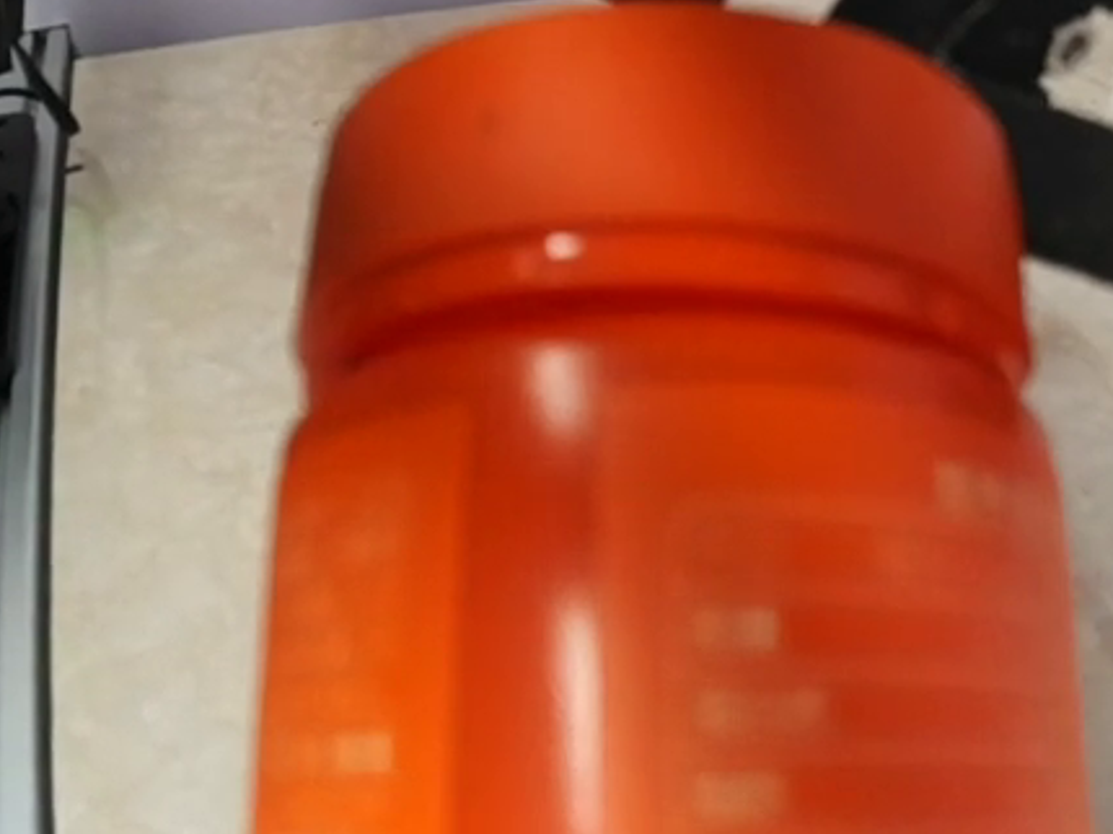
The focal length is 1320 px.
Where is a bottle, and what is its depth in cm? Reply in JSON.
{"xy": [669, 524], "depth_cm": 6.1}
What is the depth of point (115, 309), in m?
0.479
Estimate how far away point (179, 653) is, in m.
0.346
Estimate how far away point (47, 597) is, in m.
0.364
